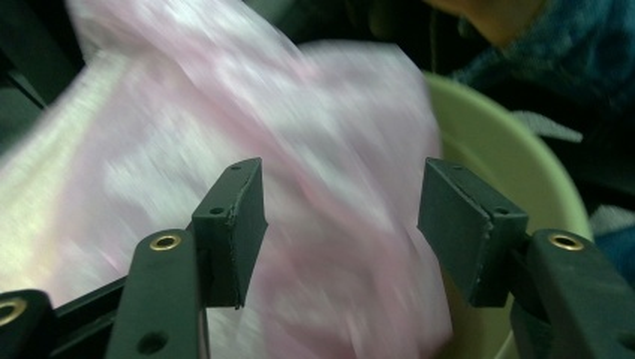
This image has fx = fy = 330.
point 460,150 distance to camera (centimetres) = 20
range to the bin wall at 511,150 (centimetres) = 16
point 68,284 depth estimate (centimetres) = 16
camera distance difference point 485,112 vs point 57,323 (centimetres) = 11
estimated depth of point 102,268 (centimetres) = 17
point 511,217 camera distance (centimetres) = 7
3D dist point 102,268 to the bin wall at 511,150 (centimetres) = 22
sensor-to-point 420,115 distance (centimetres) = 19
